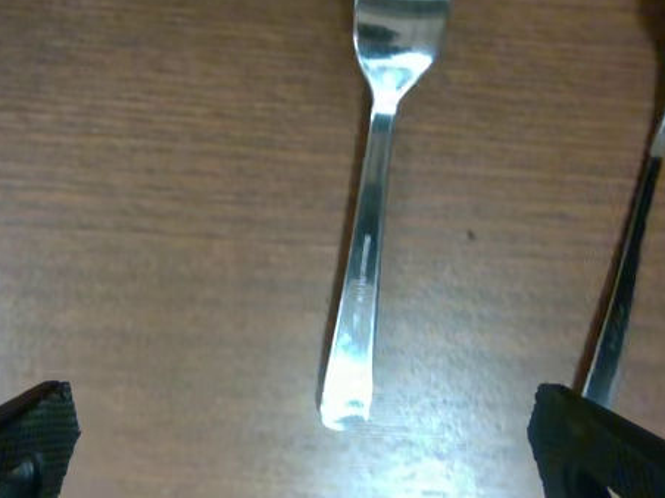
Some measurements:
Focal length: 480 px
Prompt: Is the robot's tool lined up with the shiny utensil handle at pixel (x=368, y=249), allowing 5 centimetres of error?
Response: Yes.

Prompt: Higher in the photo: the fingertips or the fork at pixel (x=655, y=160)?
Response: The fork at pixel (x=655, y=160).

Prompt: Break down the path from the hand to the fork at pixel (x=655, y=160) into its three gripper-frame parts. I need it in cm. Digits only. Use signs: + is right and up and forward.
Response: [12.0, 2.7, 8.4]

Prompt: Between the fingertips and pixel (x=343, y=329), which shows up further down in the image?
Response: The fingertips.

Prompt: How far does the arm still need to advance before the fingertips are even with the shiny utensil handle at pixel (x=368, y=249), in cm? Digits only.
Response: 7.7

